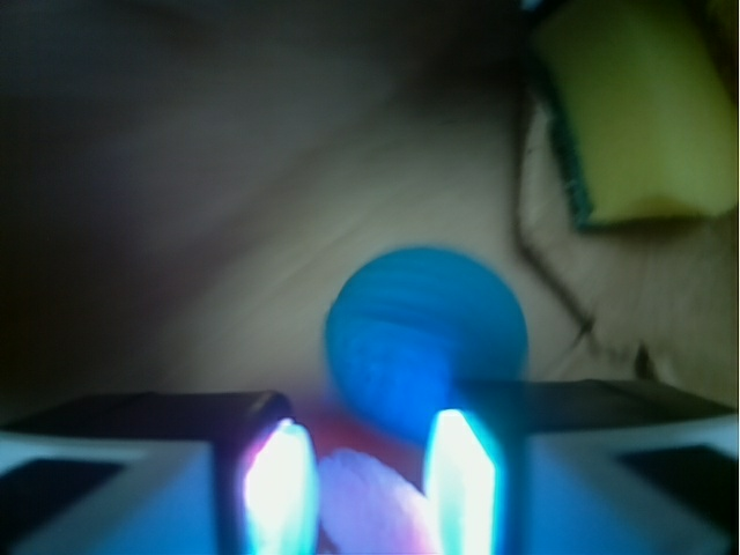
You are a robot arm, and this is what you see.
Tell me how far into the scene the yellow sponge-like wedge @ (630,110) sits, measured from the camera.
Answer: Around 7.1 centimetres.
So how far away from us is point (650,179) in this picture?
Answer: Around 7.2 centimetres.
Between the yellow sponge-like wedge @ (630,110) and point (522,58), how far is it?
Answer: Around 4.1 centimetres.
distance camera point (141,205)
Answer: Around 8.0 centimetres.
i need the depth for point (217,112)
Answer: Around 8.0 centimetres.
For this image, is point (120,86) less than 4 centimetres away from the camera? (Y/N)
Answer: N.
